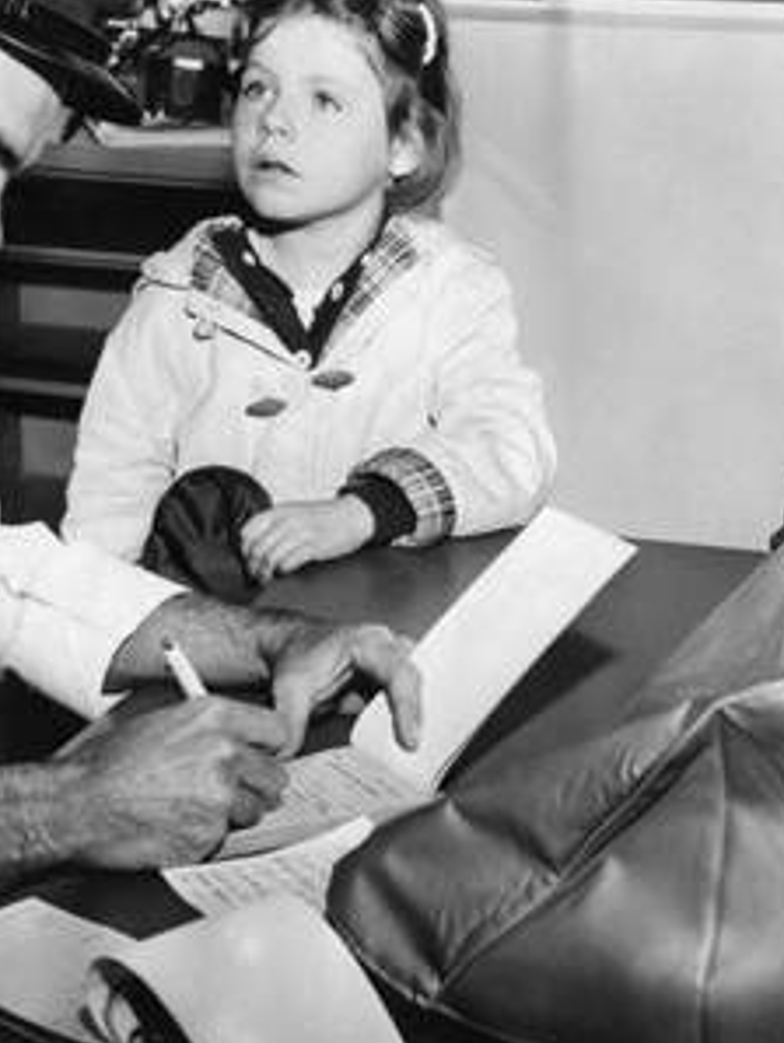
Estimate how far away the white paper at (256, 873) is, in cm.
126.1
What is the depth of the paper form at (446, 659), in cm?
156.0
